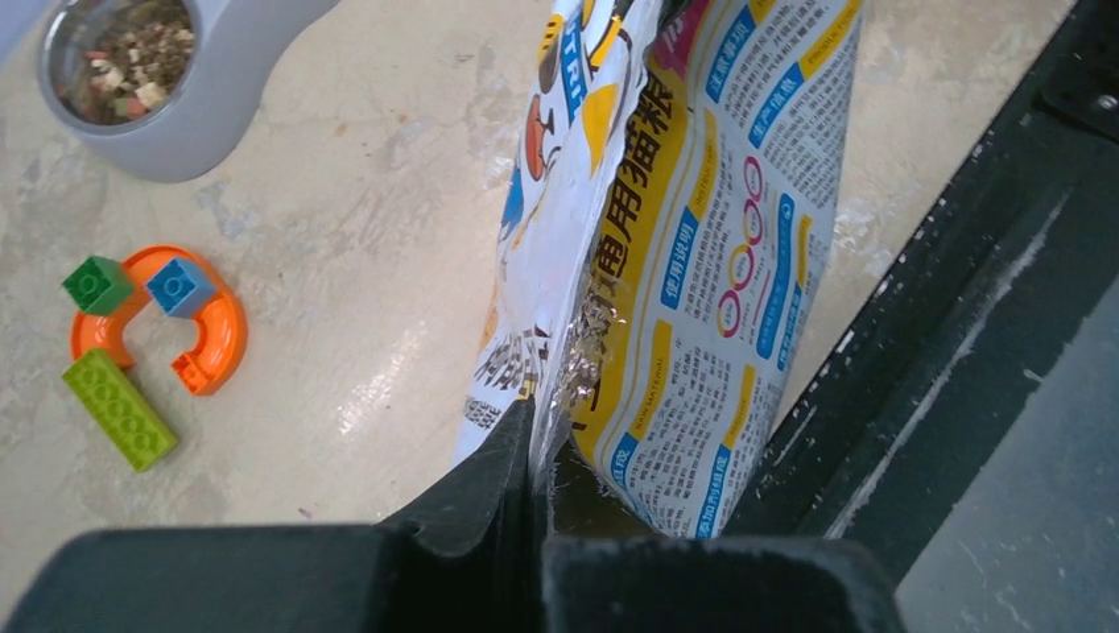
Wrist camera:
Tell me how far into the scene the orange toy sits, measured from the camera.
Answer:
16.4 inches
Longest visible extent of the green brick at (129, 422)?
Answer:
3.8 inches
